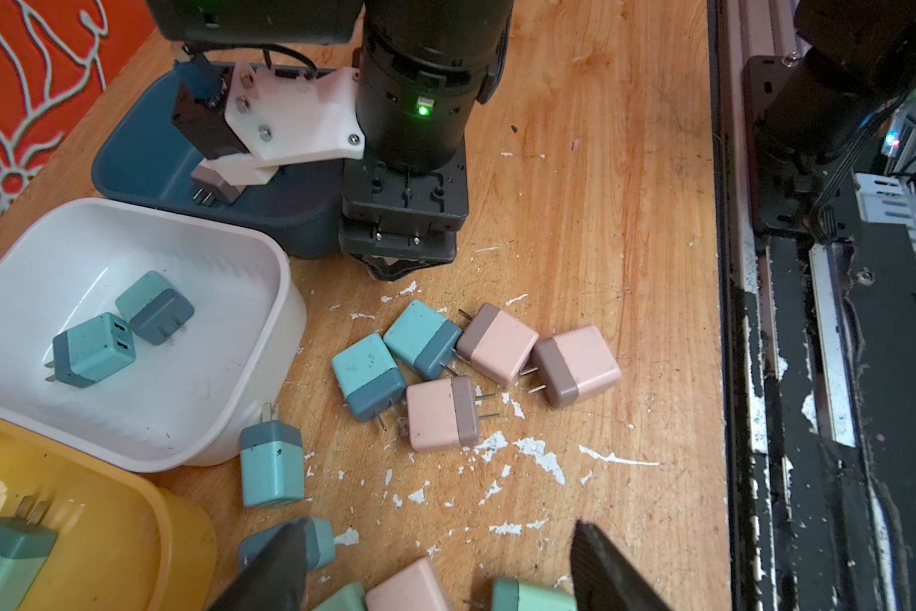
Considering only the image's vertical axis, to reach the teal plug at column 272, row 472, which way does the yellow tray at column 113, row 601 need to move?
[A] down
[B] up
B
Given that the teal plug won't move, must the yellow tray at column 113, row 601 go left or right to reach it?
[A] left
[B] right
B
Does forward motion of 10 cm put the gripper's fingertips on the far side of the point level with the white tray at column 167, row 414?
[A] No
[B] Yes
A
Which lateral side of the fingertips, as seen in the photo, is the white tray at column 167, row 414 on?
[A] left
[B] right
A
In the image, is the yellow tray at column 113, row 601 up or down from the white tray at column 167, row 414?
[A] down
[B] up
A
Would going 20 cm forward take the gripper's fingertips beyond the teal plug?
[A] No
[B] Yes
B
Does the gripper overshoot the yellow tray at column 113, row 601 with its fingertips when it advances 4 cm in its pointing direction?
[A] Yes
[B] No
B
